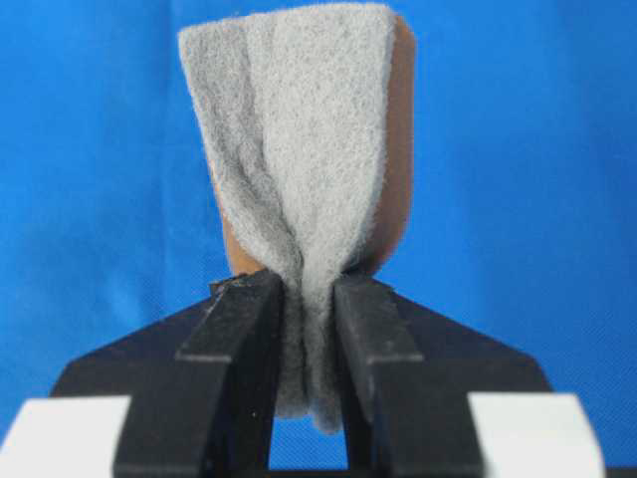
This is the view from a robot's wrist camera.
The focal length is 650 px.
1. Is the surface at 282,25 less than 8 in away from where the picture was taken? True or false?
true
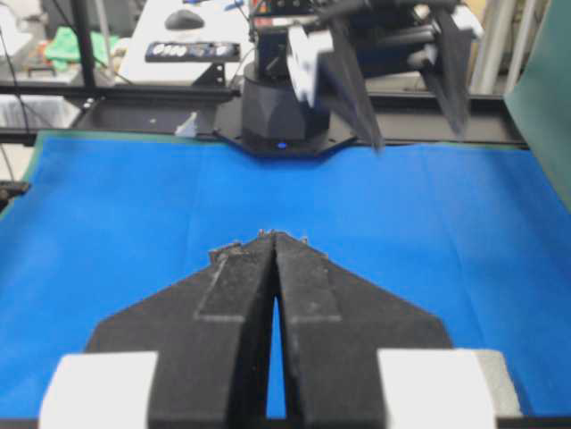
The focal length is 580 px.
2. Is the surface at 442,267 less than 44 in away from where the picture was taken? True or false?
true
